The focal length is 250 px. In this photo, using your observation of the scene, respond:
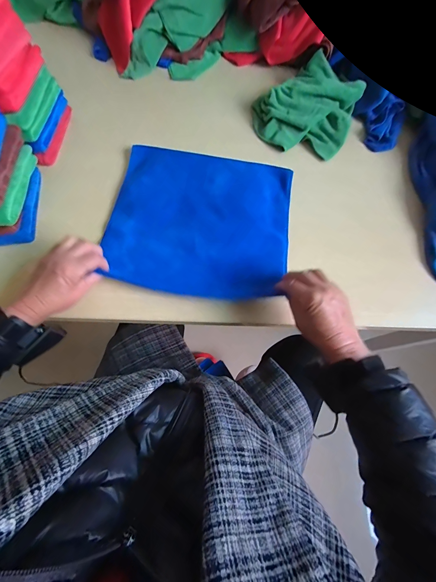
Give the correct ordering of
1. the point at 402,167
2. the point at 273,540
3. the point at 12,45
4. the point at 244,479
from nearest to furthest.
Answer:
the point at 273,540 < the point at 244,479 < the point at 12,45 < the point at 402,167

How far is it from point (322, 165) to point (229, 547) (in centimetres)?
62.5

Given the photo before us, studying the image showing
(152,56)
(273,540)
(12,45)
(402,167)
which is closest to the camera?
(273,540)

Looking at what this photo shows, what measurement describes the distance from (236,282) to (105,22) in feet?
2.418

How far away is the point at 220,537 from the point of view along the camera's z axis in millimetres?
133

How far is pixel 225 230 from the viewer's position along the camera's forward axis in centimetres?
45.5

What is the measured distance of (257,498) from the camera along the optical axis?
0.160m

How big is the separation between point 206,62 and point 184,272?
0.608 metres

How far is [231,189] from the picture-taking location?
47.9 centimetres

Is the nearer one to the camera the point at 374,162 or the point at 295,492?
the point at 295,492

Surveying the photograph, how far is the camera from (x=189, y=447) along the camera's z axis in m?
0.198

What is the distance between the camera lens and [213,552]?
0.128 meters

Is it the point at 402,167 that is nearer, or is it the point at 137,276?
the point at 137,276

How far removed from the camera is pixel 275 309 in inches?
17.37

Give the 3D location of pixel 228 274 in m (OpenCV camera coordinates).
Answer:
(0.018, -0.030, 0.456)

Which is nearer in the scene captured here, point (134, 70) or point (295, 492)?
point (295, 492)

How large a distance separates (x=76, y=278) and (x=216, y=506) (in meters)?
0.336

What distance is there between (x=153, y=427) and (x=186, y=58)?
0.839 metres

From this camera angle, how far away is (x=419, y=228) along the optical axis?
0.493m

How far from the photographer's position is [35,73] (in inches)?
18.77

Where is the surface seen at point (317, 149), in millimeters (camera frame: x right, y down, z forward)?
(221, -313, 560)

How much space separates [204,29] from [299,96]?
328 millimetres

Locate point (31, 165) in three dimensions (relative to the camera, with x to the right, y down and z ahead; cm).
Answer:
(-34.0, -22.9, 46.0)
